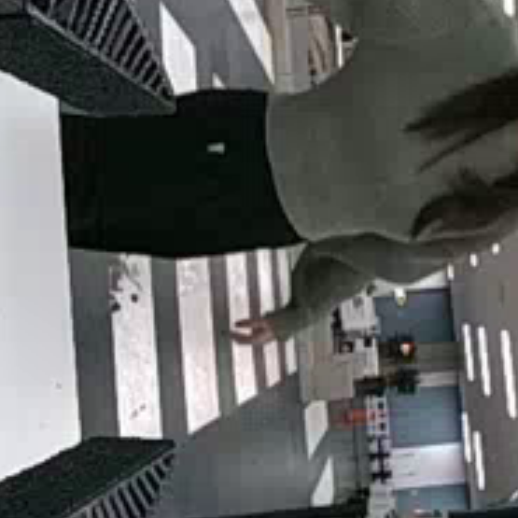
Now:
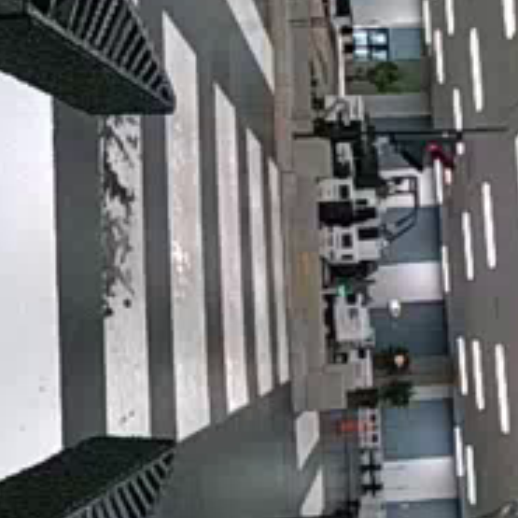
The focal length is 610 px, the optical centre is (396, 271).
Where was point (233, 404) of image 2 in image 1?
[242, 396]
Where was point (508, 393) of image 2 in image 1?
[515, 378]
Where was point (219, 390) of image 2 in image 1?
[228, 382]
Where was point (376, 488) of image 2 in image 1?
[385, 475]
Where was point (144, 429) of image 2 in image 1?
[154, 423]
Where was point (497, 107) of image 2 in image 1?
hidden
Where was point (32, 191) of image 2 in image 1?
[42, 186]
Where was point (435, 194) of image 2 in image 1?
hidden
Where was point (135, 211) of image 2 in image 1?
hidden
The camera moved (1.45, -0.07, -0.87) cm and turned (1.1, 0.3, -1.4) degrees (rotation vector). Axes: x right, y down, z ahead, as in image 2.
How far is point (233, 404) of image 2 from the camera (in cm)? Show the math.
In image 1: (242, 396)
Lens distortion: small
With the camera's turn undone = (242, 396) rotated by (-1.1, -0.3, 1.4) degrees = (235, 405)
Parallax in x = 235 - 233 = 2 px, too small to triangulate
Depth by eye ≈ 408.1 cm
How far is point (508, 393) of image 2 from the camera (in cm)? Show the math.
In image 1: (515, 378)
Lens distortion: small
With the camera's turn undone = (515, 378) rotated by (-1.1, -0.3, 1.4) degrees = (509, 393)
Parallax in x = 509 - 508 = 1 px, too small to triangulate
Depth by eye ≈ 820.7 cm
